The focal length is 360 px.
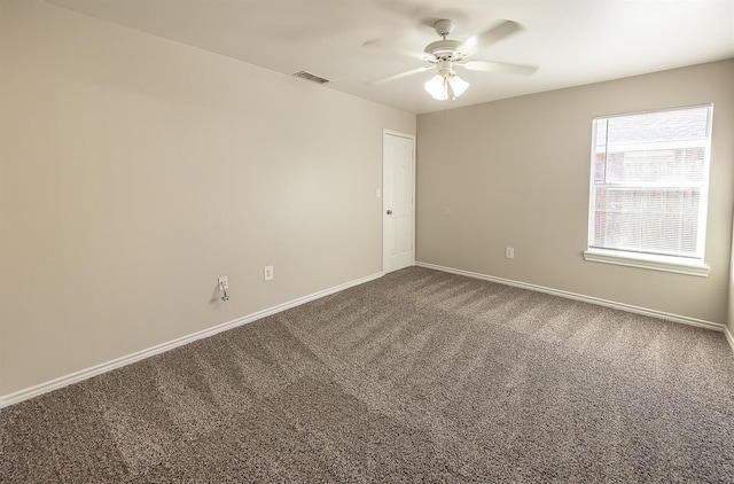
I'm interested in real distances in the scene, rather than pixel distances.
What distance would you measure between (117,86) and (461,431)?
9.81ft

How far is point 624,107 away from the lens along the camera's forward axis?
342cm

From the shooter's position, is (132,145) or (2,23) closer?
(2,23)

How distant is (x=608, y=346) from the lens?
2807 millimetres

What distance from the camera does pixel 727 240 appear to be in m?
2.99

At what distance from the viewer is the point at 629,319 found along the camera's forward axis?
11.0 feet

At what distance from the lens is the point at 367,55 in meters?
2.86

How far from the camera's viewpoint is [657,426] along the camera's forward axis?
189cm

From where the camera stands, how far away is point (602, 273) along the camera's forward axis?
3.70 m

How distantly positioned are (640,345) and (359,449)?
97.4 inches

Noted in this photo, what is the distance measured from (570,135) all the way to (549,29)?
5.54ft

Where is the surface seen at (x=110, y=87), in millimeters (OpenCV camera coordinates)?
(-1685, -1014, 2344)

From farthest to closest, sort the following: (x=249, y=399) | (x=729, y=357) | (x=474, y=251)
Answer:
(x=474, y=251) → (x=729, y=357) → (x=249, y=399)

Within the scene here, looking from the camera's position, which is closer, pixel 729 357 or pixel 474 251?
pixel 729 357

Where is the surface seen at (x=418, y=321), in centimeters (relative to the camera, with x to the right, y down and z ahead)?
(47, 74, 330)

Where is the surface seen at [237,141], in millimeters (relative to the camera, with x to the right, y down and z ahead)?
(-1107, -861, 3061)

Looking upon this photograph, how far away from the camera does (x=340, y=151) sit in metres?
4.04

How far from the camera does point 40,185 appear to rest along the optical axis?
2096 mm

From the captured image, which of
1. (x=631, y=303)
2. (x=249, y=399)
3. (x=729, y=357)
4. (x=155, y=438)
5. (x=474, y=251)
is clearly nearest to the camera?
(x=155, y=438)

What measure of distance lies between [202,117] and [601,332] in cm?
377

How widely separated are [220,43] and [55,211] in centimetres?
160

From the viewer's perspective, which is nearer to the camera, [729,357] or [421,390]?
[421,390]

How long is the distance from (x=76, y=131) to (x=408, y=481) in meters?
2.71
